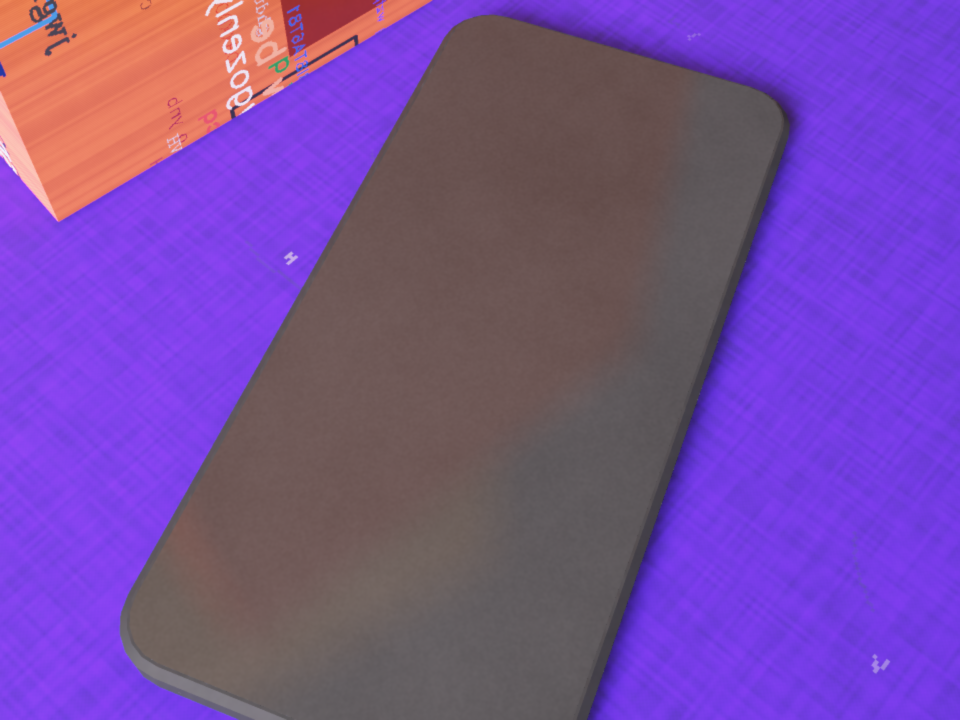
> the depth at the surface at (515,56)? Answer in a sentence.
The estimated depth of the surface at (515,56) from the camera is 26.5 centimetres.
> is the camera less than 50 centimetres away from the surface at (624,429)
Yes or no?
yes
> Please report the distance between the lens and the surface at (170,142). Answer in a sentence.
Looking through the camera, the surface at (170,142) is about 25.6 centimetres away.
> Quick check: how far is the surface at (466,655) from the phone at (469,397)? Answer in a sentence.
The real-world distance between the surface at (466,655) and the phone at (469,397) is approximately 4.7 centimetres.
